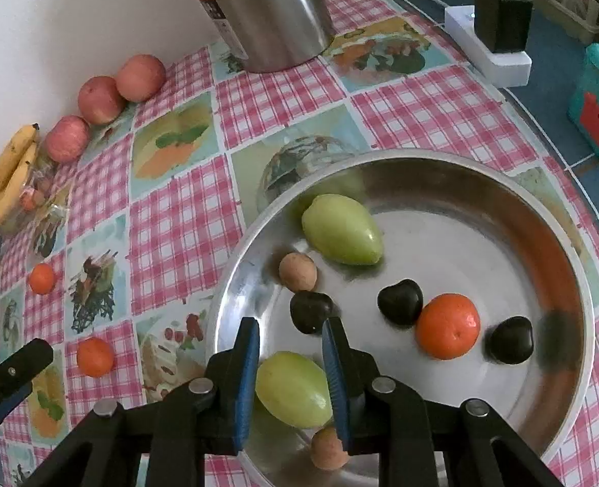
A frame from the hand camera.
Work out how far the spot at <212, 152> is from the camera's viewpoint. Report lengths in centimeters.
Maybe 28 centimeters.
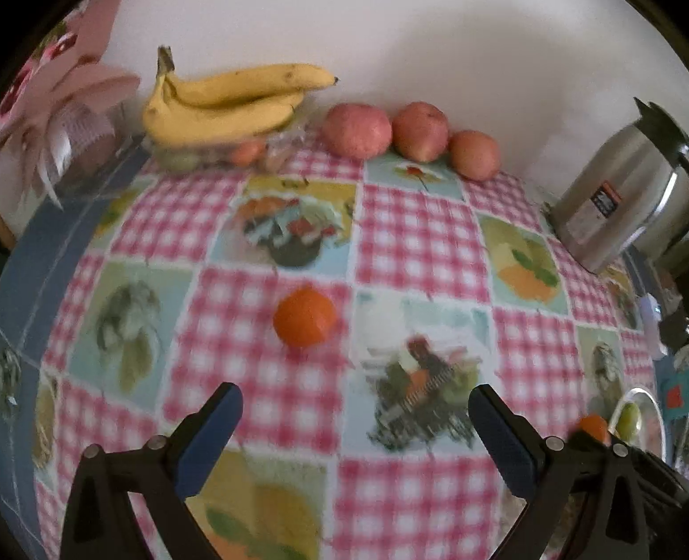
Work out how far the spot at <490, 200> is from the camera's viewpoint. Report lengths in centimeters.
Maybe 29 centimeters.
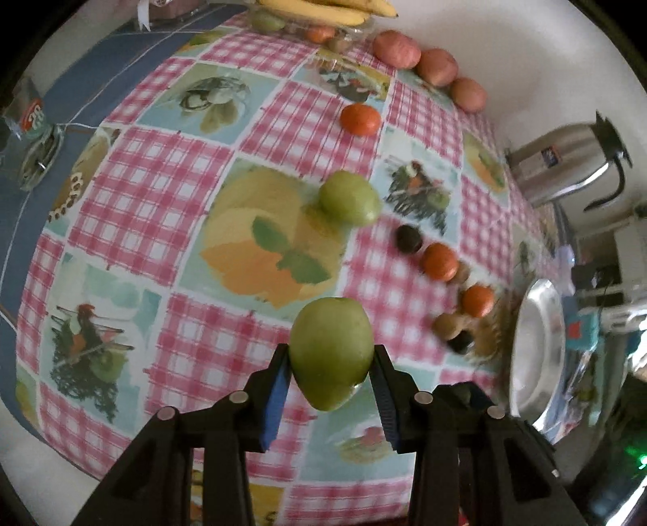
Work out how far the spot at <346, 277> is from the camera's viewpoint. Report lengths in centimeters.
Maybe 19 centimeters.
